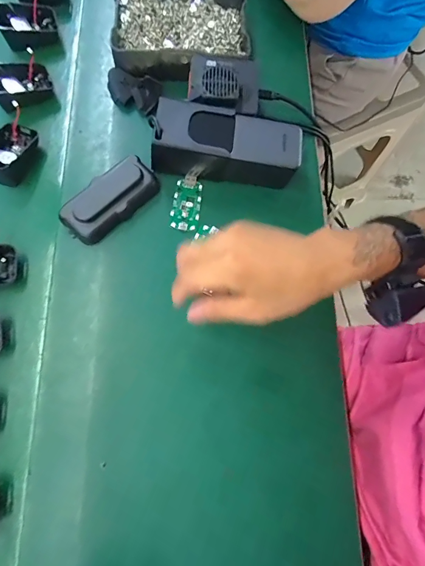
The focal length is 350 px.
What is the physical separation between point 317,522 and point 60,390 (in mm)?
353

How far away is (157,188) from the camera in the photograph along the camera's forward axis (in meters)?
0.376

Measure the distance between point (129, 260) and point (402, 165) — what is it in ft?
3.947

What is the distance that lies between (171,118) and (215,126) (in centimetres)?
4.6

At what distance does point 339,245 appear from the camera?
285 mm

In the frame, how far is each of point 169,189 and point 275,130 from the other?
0.427 ft

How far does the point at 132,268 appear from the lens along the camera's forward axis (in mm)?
370

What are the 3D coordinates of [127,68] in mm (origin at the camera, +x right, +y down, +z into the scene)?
(-99, -252, 382)

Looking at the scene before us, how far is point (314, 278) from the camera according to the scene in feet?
0.888

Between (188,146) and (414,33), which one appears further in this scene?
(414,33)

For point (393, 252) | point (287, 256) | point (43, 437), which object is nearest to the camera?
point (287, 256)

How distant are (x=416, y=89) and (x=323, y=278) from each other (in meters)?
0.714

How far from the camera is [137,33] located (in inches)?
15.53

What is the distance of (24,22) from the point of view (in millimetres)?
400

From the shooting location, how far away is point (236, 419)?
0.473 m

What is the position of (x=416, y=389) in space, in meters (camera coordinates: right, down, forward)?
(0.236, 0.122, 0.424)

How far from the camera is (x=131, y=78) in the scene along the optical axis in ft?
1.279

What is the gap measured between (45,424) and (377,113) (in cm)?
80.0

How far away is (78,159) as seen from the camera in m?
0.403

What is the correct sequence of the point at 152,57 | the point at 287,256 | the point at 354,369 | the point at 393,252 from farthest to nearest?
the point at 354,369
the point at 152,57
the point at 393,252
the point at 287,256

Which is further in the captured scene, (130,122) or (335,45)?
(335,45)

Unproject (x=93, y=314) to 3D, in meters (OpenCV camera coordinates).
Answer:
(-0.123, 0.031, 0.356)

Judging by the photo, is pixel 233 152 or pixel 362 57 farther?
pixel 362 57
